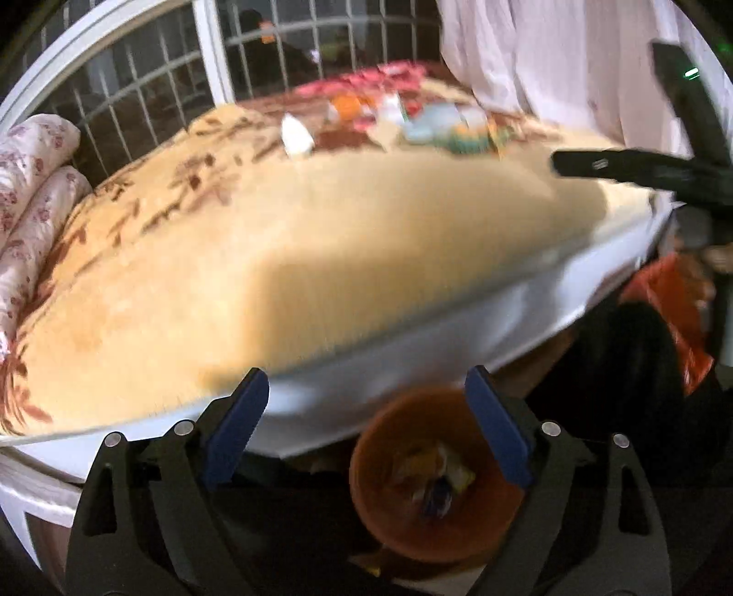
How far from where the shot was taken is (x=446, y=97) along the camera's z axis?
1.632 feet

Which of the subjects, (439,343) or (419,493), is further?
(419,493)

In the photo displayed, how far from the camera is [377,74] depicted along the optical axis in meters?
0.588

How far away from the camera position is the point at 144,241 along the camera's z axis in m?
0.214

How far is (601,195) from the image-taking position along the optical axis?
0.690 feet

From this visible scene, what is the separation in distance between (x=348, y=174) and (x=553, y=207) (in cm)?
18.7

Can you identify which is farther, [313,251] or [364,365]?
[364,365]

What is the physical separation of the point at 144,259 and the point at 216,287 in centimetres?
11.1

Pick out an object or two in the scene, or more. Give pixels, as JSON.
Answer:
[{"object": "orange bin", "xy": [367, 495]}]

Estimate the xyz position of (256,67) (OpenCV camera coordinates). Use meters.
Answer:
(-0.323, -0.661, 0.560)

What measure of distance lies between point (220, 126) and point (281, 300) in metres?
0.555

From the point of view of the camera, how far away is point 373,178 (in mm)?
231

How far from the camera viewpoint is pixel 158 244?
20.3 cm

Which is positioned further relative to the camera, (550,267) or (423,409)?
(423,409)

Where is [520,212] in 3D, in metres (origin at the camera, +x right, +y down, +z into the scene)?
(0.119, -0.067, 0.192)

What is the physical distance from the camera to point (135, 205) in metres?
0.288

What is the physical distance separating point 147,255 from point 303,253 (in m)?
0.162

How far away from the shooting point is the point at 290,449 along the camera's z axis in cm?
43.4
